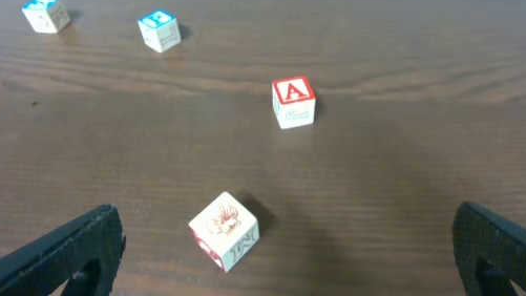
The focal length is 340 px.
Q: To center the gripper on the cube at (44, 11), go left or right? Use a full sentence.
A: To center on the cube at (44, 11), the arm must translate left.
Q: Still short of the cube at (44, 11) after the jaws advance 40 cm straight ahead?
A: No.
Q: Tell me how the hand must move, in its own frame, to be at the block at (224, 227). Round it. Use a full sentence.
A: Using the gripper's own axes, the move from the fingertips to the block at (224, 227) is 4 cm left, 8 cm down and 8 cm forward.
